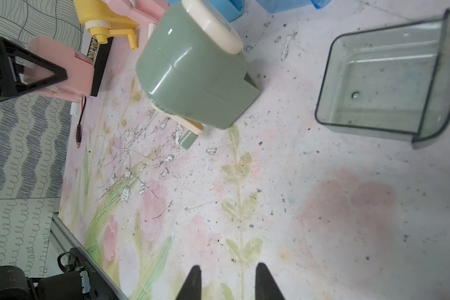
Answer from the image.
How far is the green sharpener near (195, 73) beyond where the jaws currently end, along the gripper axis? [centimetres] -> About 8.2 cm
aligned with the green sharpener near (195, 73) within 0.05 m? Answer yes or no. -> No
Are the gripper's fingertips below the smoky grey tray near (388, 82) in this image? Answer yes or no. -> Yes
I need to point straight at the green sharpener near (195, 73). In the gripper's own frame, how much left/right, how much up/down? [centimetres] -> Left: 2.1 cm / up: 7.3 cm
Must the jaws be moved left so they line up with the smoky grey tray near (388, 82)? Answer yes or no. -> No
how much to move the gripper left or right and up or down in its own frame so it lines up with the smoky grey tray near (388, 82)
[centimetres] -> Right: 9.8 cm / up: 7.0 cm
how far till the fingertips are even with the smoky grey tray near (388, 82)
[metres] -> About 0.070 m
